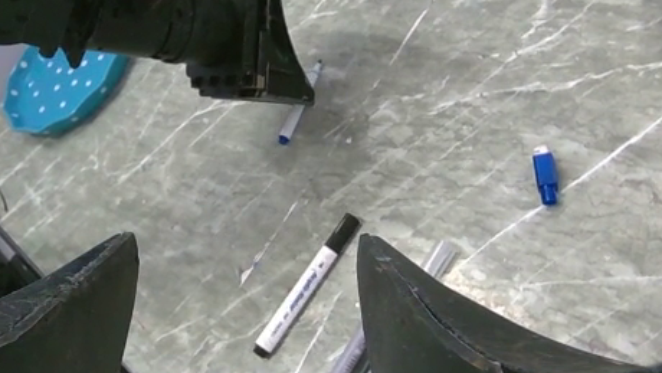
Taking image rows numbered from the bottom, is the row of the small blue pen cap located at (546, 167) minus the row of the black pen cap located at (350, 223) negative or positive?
positive
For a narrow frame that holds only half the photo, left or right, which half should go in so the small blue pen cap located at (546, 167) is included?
right
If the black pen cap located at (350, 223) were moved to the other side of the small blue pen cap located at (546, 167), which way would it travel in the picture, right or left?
right
